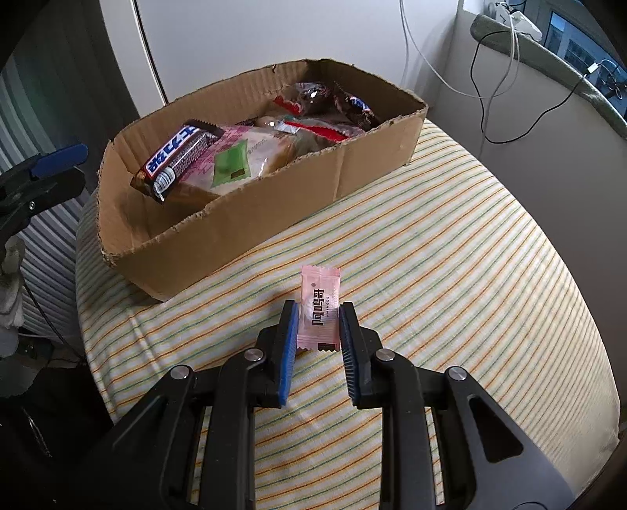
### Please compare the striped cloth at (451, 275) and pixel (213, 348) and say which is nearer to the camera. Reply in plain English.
The nearer to the camera, of the striped cloth at (451, 275) and pixel (213, 348), is pixel (213, 348).

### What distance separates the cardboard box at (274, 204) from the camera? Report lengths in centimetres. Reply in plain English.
From where the picture was taken, the cardboard box at (274, 204) is about 13.9 centimeters away.

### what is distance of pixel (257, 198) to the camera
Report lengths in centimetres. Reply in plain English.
Pixel (257, 198) has a depth from the camera of 12.4 centimeters.

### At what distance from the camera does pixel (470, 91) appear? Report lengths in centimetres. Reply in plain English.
The distance between the lens and pixel (470, 91) is 39.7 centimeters.

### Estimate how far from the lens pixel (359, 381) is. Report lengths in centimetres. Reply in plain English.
Pixel (359, 381) lies at roughly 7.0 centimeters from the camera.

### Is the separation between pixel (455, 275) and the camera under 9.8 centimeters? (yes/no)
no

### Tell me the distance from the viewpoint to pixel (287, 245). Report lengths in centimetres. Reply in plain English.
The image puts pixel (287, 245) at a depth of 17.0 centimeters.

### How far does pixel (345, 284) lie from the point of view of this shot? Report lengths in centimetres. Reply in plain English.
From the viewpoint of this photo, pixel (345, 284) is 15.6 centimeters away.

